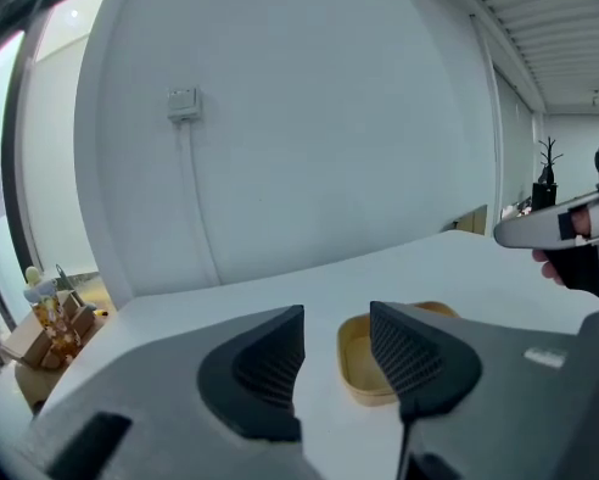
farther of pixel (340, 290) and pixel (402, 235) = pixel (402, 235)
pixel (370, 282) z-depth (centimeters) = 41.4
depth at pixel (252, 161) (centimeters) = 48.2
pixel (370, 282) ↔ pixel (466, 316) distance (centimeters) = 21.9
